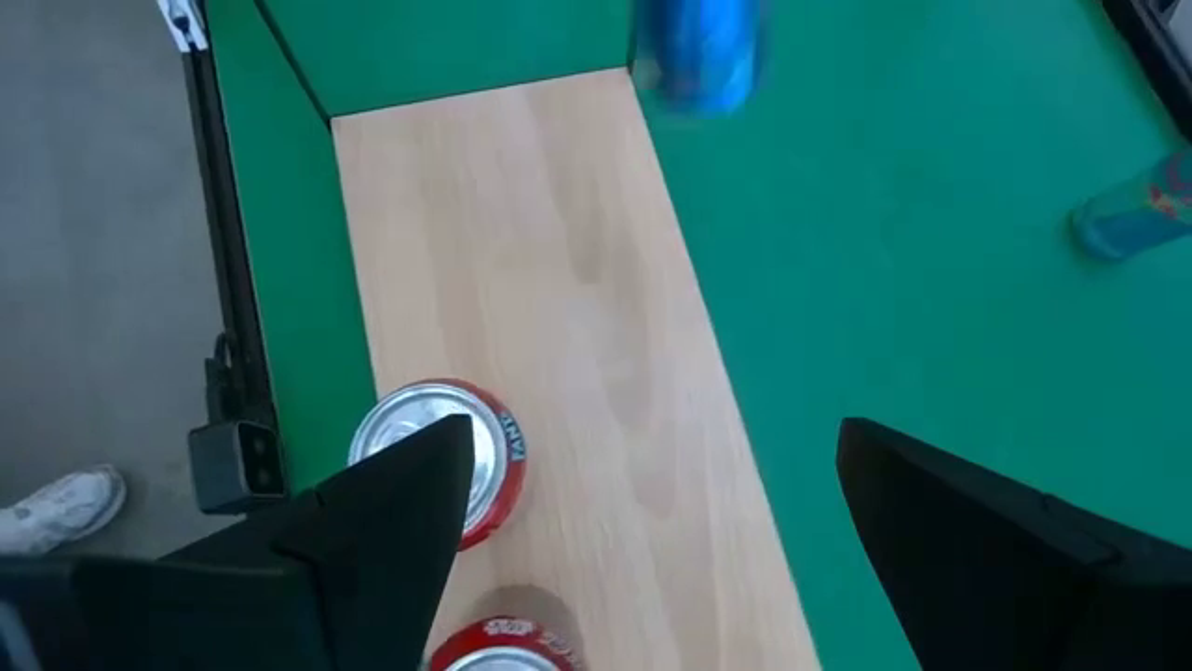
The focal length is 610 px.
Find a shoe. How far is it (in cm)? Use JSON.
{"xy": [67, 507], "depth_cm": 96.1}
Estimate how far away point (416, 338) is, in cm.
35.5
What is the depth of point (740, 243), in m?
0.43
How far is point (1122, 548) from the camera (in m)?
0.06
